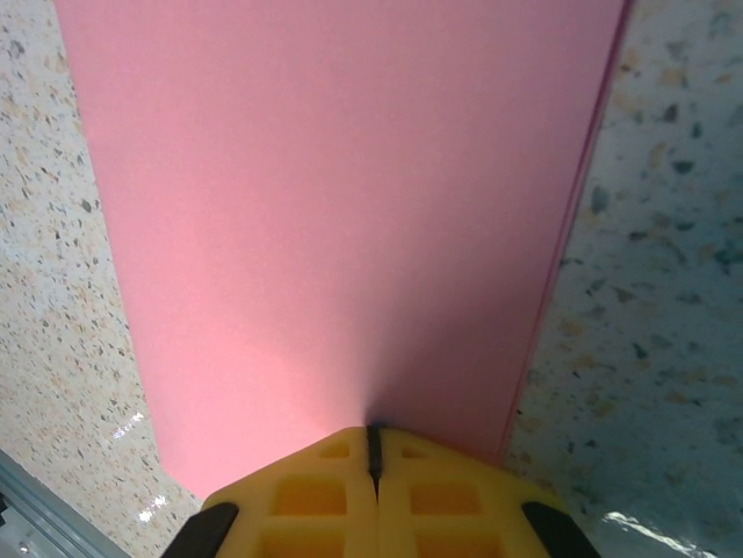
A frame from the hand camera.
<question>For the fingers to point straight at the pink sheet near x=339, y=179, how much horizontal and vertical travel is needed? Round it.</question>
<answer>1 centimeter left and 5 centimeters up to line up with the pink sheet.</answer>
<question>i need the depth for the pink sheet
Round it.</question>
<answer>I'd say 7 centimeters.</answer>
